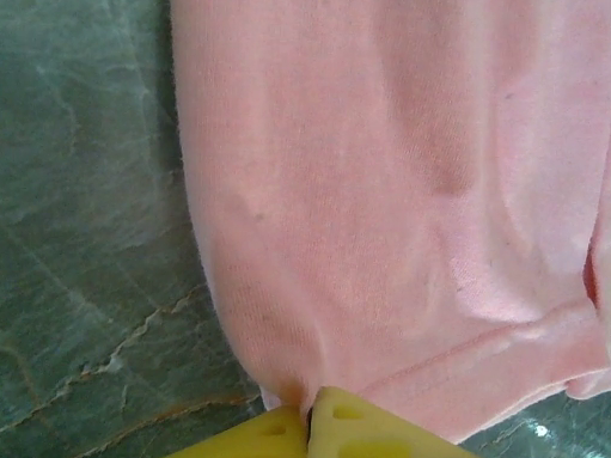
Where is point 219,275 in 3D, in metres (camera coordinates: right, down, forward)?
(-0.016, 0.009, 0.087)

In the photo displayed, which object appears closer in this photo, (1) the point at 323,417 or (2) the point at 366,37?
(1) the point at 323,417

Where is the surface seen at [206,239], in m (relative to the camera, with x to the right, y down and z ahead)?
(-0.018, 0.002, 0.086)

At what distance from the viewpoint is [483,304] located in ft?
0.409

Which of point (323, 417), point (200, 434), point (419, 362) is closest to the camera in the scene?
point (323, 417)

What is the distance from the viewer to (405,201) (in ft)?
0.355

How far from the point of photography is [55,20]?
6.9 centimetres

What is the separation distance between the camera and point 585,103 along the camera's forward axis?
0.449 feet

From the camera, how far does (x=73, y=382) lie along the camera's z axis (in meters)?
0.080

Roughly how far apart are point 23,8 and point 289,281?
62 mm

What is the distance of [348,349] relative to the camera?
0.105 m

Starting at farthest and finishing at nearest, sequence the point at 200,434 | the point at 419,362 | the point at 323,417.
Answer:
the point at 419,362 → the point at 200,434 → the point at 323,417

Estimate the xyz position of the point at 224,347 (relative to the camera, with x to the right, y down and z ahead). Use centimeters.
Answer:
(-1.7, 2.4, 9.5)

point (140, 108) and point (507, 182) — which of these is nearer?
point (140, 108)

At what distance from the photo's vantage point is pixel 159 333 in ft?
0.285

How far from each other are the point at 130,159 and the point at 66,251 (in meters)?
0.018

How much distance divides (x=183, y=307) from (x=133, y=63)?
1.72 inches

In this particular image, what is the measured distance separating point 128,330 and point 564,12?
0.135 m

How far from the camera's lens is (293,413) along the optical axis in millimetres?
81

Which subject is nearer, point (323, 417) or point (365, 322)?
point (323, 417)

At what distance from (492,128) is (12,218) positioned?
10.4 centimetres

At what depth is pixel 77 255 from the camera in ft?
0.252

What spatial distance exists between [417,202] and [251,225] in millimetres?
42
